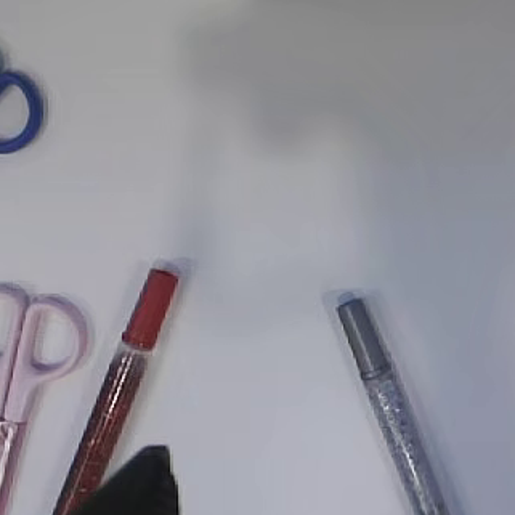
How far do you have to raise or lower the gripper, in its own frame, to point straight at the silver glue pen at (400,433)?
down by 11.3 centimeters
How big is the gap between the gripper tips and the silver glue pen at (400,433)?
21.0 centimeters
